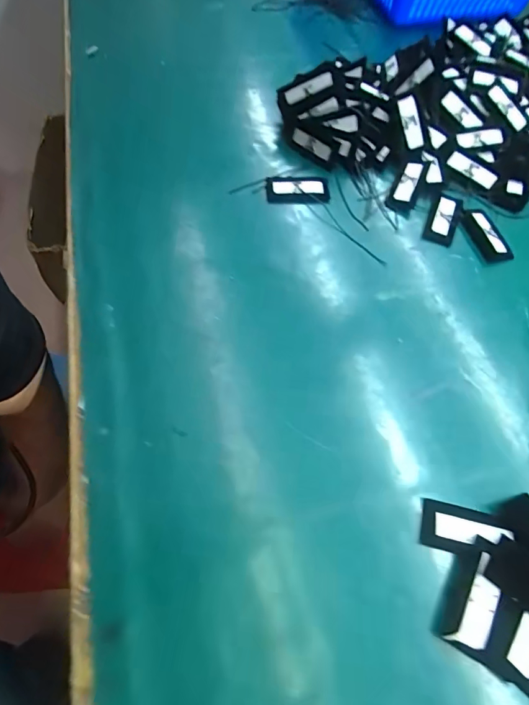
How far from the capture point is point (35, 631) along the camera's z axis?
0.834m

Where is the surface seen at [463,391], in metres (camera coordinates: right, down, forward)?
(0.180, 0.035, 0.338)

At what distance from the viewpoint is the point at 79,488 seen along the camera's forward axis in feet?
0.940

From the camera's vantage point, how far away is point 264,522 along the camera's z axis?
279 millimetres

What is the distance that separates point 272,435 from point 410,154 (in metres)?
0.378

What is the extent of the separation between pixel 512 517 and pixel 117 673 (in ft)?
0.975

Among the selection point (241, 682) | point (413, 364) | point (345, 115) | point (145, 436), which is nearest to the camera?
point (241, 682)

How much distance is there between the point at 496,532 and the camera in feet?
0.912

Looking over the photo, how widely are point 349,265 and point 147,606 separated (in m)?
0.339

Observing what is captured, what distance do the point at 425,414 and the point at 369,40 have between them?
0.616 m

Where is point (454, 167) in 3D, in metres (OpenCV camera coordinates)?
(0.230, -0.225, 0.451)

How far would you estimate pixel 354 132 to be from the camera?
0.446 m

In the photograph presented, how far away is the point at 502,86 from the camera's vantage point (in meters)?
0.462

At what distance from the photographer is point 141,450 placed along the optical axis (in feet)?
0.980

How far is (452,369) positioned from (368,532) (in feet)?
0.547

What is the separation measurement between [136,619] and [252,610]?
0.255 ft

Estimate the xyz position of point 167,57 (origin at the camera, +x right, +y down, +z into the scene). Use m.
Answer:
(-0.272, -0.832, 1.042)

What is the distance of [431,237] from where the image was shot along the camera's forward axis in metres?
0.417

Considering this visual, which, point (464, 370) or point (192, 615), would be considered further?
point (464, 370)

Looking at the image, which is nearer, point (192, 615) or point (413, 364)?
point (192, 615)

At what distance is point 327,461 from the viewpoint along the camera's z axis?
30.3 centimetres

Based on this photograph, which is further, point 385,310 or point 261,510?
point 385,310

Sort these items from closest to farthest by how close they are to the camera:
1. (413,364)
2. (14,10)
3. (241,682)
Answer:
(241,682), (413,364), (14,10)
